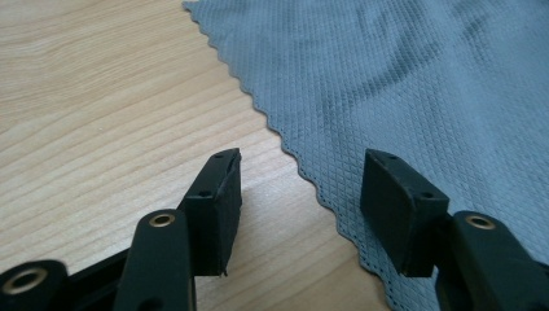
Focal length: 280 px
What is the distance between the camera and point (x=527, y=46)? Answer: 15 centimeters from the camera.
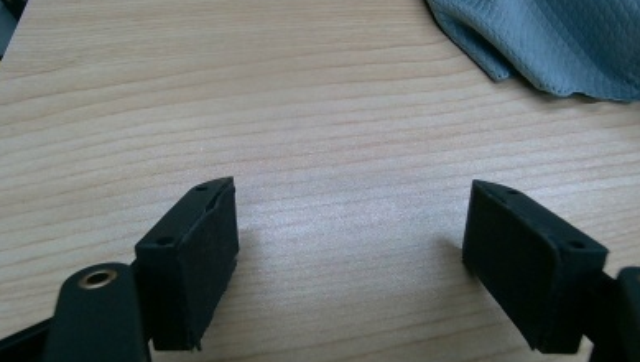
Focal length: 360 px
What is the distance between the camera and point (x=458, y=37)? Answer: 15 centimeters from the camera.
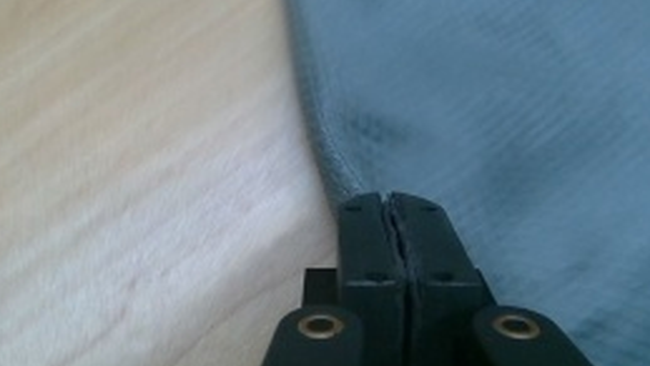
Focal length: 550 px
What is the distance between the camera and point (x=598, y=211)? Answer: 10 centimeters from the camera.
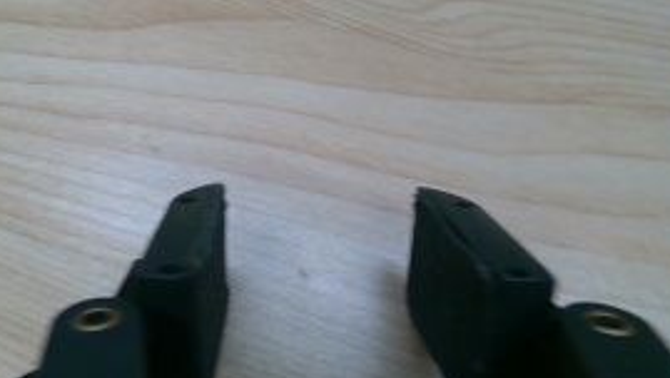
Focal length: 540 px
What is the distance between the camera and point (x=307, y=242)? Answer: 11 centimeters from the camera.
